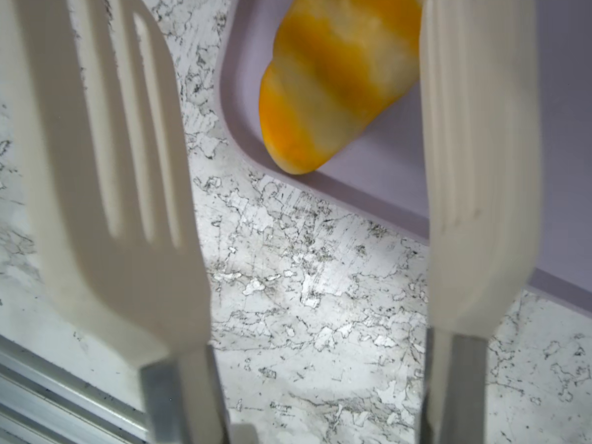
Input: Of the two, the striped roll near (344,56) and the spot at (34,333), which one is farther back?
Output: the spot at (34,333)
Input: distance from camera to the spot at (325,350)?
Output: 191 millimetres
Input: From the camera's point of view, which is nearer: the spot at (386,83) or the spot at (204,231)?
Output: the spot at (386,83)
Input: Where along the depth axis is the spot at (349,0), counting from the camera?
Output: 120 millimetres
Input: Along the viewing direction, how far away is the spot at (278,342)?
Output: 196 millimetres
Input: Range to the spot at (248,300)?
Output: 195 millimetres
